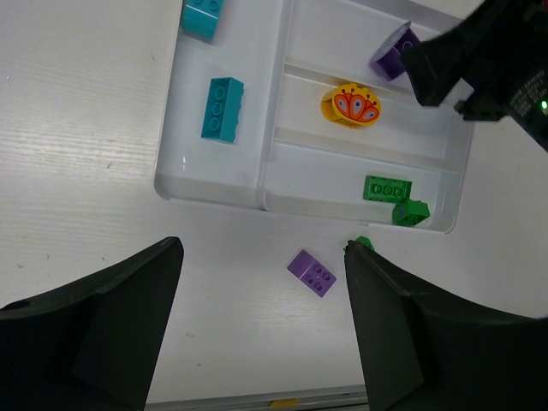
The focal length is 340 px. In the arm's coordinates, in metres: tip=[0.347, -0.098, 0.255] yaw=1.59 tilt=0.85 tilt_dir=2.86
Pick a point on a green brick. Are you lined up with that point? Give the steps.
Green brick: pixel (385, 190)
Going straight down, the gripper lands at: (201, 205)
Gap right in the image: about 0.229 m
Gap up in the image: about 0.018 m
Image right, in the arm's axes = (cos(yaw), sin(yaw)) = (cos(1.59), sin(1.59)) = (-0.019, 1.000)
Image up, in the arm's axes = (-sin(yaw), cos(yaw)) = (-1.000, -0.019)
Move = gap right * image right + gap up * image up = 0.229 * (-0.019, 1.000) + 0.018 * (-1.000, -0.019) = (-0.022, 0.229) m
New position = tip + move = (0.347, -0.098) + (-0.022, 0.229) = (0.325, 0.131) m
Length of the move = sqrt((-0.022)^2 + 0.229^2) = 0.230 m
Lined up (within 0.02 m)? 0.230 >= 0.02, so no
